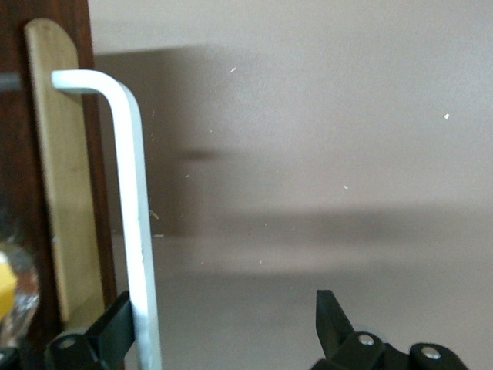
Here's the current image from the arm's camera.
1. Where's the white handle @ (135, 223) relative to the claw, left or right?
Left.
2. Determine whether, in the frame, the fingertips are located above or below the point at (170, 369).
Above.
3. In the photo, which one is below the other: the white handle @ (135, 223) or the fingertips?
The fingertips.
